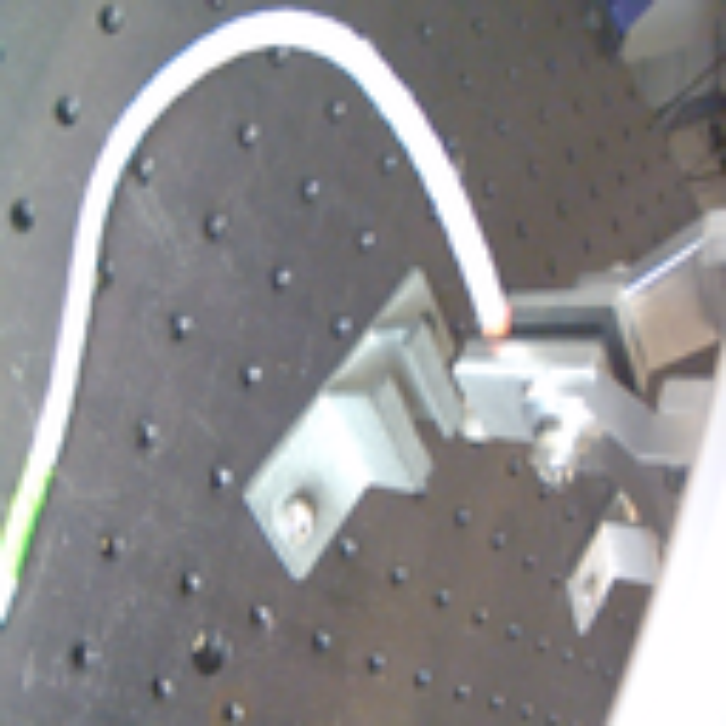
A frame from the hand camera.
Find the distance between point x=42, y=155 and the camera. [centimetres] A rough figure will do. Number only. 14
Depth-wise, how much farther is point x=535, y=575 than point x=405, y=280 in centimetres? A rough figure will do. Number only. 5
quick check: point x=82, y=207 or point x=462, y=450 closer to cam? point x=82, y=207
